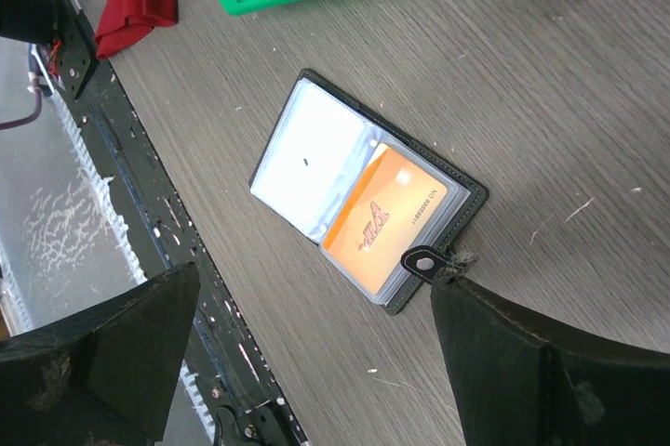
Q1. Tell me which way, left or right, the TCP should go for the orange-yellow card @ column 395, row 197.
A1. Right.

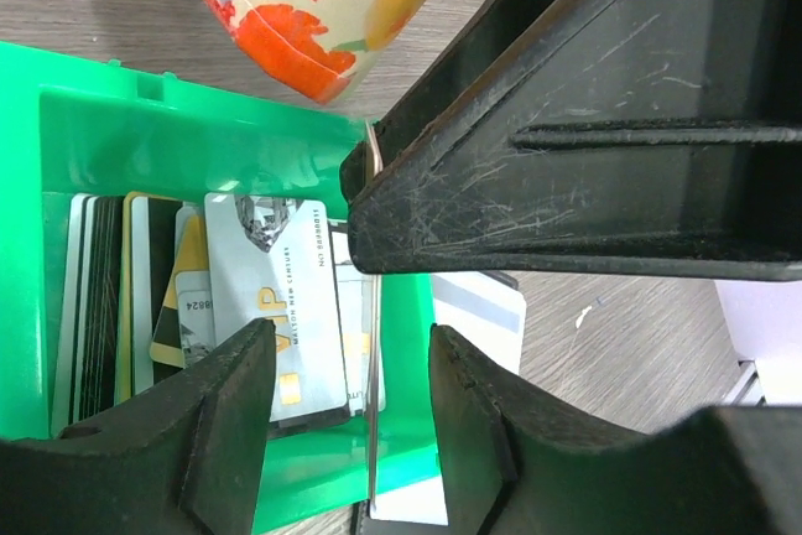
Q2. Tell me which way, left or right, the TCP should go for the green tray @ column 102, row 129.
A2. Left.

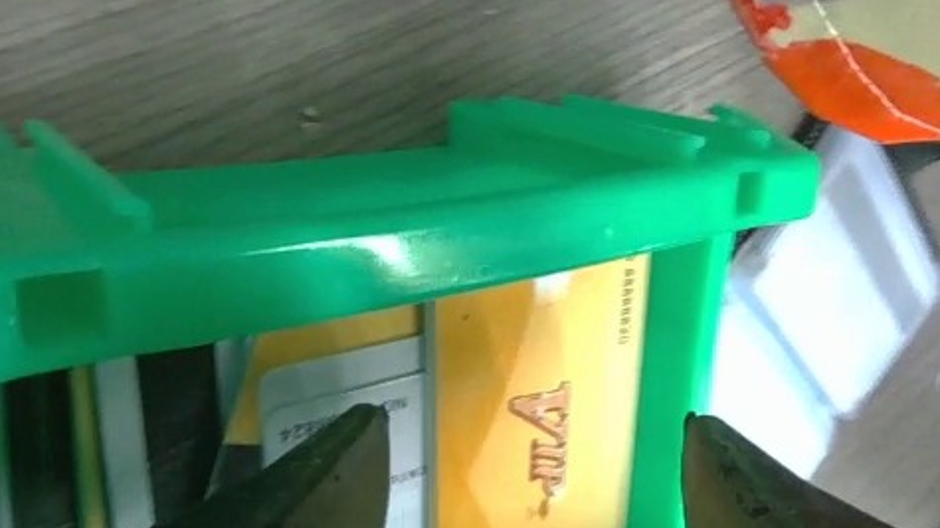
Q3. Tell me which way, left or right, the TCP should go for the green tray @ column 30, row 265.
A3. Left.

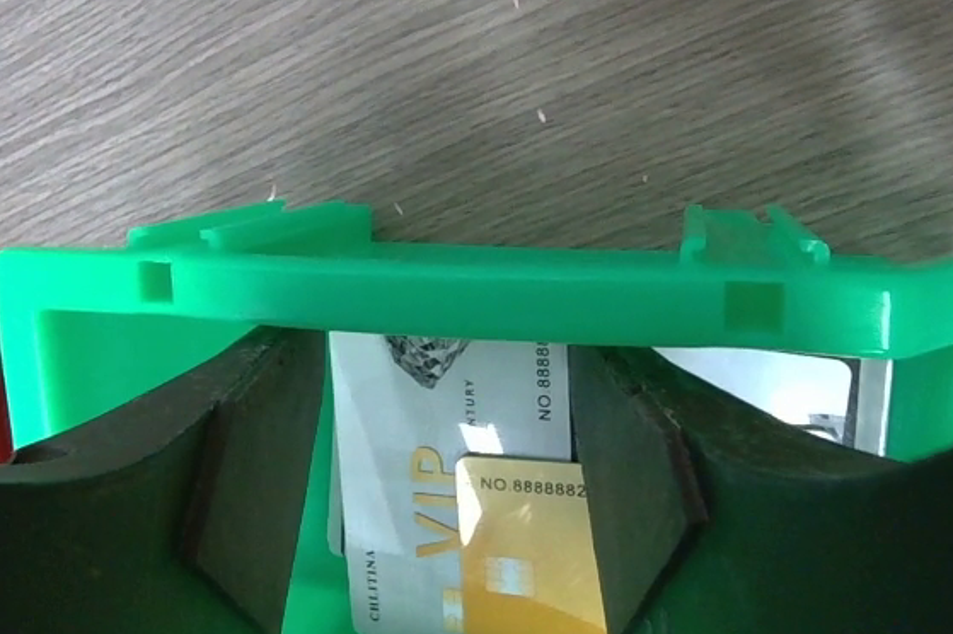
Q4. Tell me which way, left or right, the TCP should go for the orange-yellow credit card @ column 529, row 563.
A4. Right.

